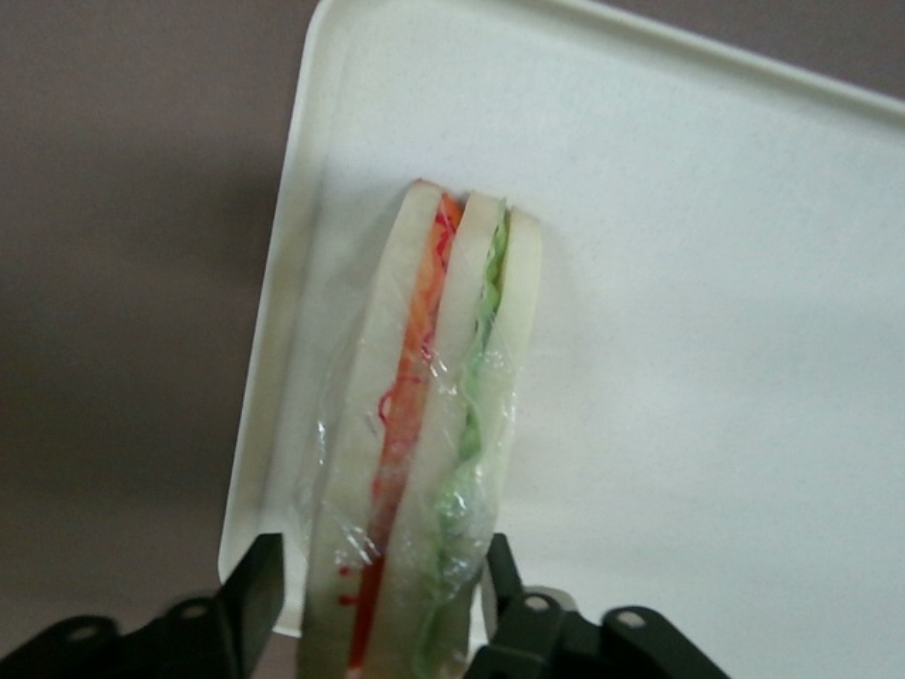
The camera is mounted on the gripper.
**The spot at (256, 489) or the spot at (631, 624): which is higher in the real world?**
The spot at (631, 624).

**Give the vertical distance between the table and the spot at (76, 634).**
~0.128 m.

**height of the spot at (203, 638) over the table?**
~0.126 m.

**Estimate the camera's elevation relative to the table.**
~0.203 m.

